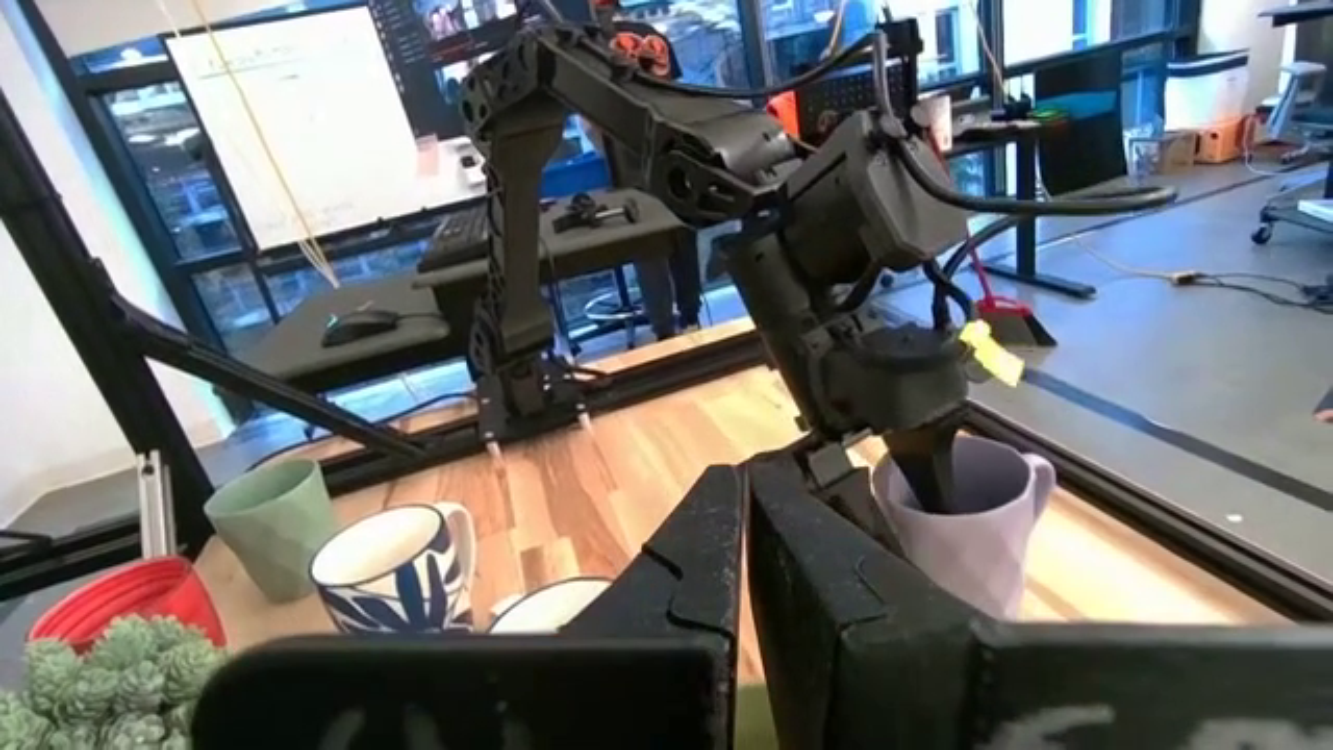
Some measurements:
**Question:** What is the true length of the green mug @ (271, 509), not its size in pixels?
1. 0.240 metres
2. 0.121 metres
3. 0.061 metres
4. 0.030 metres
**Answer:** 2

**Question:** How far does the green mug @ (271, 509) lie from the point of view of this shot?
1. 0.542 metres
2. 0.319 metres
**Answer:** 1

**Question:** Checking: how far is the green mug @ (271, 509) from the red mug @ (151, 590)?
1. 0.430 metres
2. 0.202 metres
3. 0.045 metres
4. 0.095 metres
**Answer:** 4

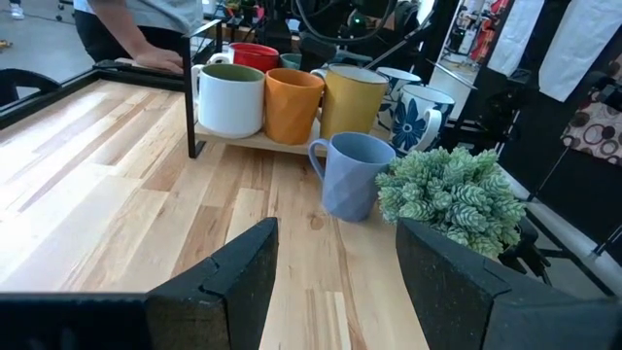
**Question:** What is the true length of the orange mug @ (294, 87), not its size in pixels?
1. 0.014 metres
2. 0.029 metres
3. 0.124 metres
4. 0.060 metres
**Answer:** 3

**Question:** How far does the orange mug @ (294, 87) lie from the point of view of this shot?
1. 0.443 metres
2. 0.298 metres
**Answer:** 1

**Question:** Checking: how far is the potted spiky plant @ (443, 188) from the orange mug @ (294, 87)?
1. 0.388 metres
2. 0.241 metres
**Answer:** 2

